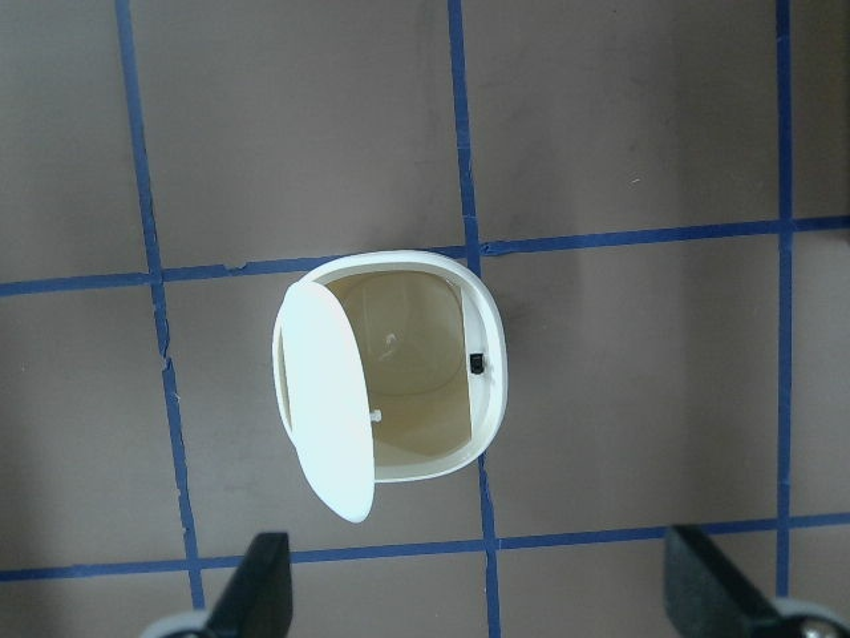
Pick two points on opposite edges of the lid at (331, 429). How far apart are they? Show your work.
Real size ≈ 12.5 cm
Edges: (313, 282), (342, 517)
Apparent size = √((342 − 313)² + (517 − 282)²) = 237 px
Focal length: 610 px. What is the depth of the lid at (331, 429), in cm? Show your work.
Distance from the camera = focal length × real size / apparent size = 610 × 12.5 / 237 = 32.2 cm
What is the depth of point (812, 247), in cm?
46.8
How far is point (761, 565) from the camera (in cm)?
50.6
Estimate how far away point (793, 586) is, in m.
0.51
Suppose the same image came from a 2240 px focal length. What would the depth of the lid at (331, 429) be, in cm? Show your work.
Distance from the camera = focal length × real size / apparent size = 2240 × 12.5 / 237 = 118.1 cm
